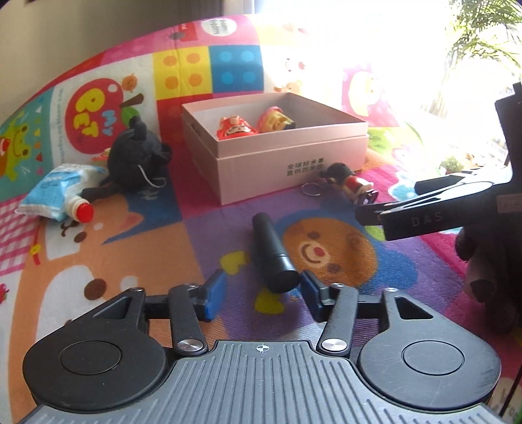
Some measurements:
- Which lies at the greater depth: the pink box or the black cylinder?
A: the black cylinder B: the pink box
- B: the pink box
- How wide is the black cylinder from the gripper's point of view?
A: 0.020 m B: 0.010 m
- A: 0.020 m
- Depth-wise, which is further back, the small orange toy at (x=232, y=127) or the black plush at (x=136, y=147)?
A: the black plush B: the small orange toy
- B: the small orange toy
